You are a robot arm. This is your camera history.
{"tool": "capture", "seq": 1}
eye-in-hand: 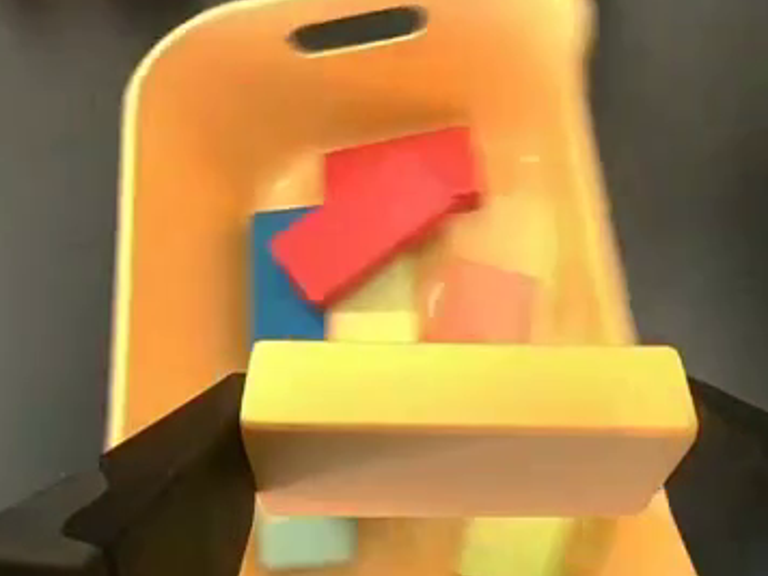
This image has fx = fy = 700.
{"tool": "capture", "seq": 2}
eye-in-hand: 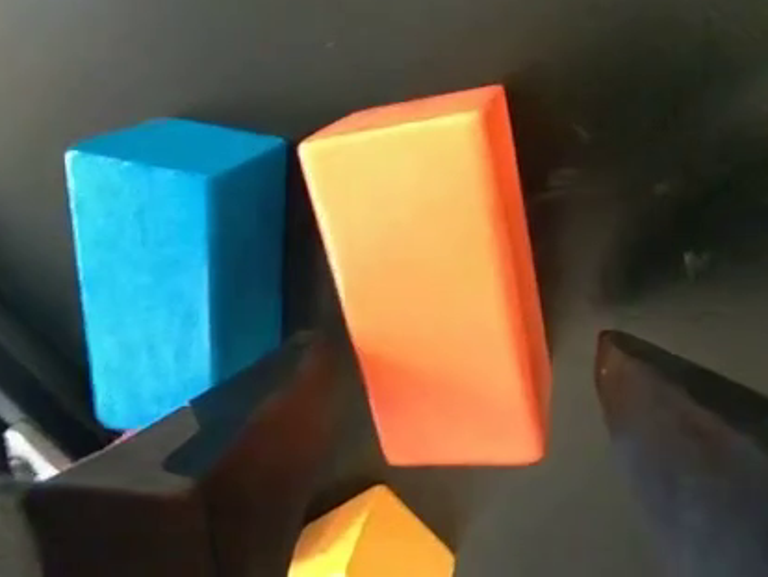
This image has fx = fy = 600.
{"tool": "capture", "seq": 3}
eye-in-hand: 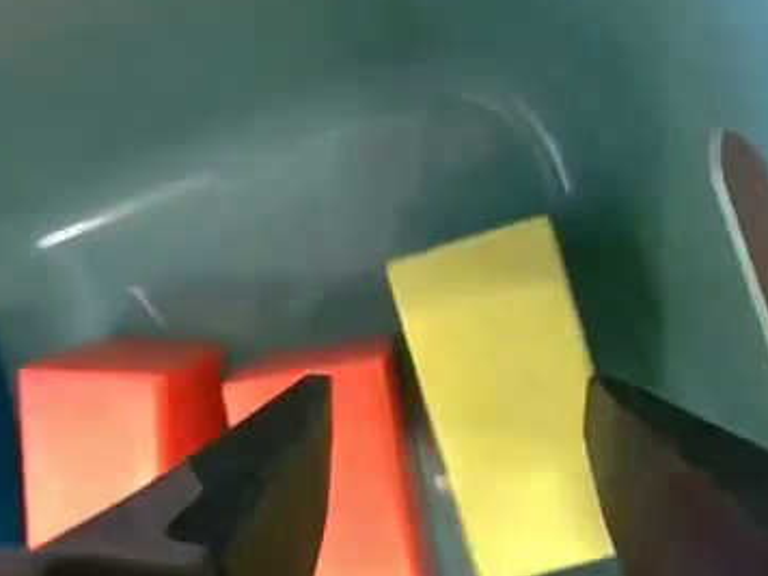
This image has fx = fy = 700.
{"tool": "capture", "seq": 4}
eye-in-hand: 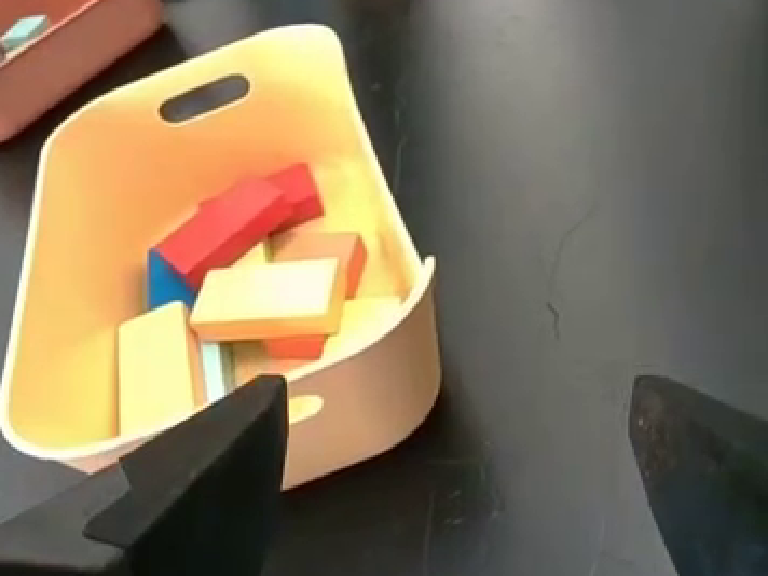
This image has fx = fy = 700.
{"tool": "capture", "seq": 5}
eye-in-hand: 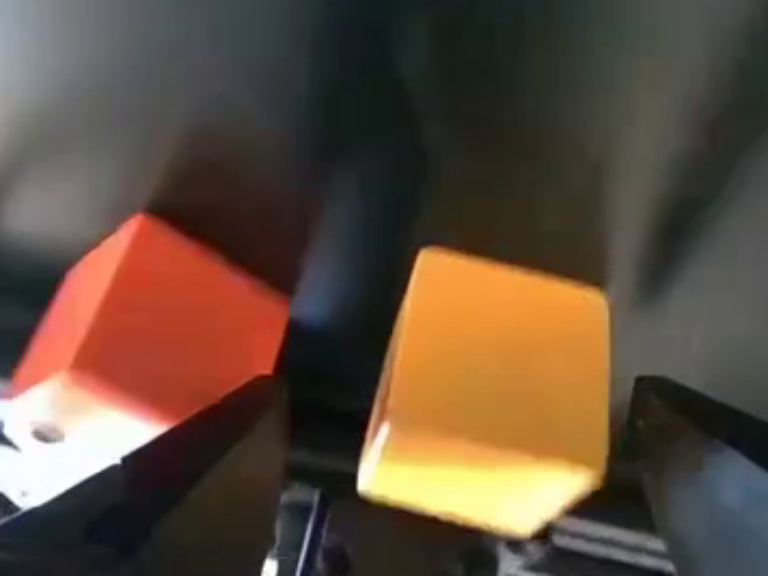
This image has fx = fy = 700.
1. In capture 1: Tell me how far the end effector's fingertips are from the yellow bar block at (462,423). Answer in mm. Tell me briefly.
Estimated at 17 millimeters.
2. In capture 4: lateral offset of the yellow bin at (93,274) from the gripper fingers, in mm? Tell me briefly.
About 146 millimeters to the left.
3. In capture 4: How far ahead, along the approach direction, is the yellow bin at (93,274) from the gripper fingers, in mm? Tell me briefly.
194 millimeters or so.
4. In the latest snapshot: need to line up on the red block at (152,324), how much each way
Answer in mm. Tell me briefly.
Translate 47 millimeters to the left and 13 millimeters up.
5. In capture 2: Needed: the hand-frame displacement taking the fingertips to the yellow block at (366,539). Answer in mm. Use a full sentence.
The fingertips need to go 20 millimeters to the left, 51 millimeters down and 7 millimeters forward.
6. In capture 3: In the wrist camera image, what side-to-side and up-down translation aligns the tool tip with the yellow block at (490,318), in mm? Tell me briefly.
5 millimeters to the right and 10 millimeters up.
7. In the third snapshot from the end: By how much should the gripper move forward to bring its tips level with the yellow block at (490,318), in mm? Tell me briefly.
About 11 millimeters, forward only.
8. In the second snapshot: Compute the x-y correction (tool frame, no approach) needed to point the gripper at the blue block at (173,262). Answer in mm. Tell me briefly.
Shift it 49 millimeters to the left and 19 millimeters up.
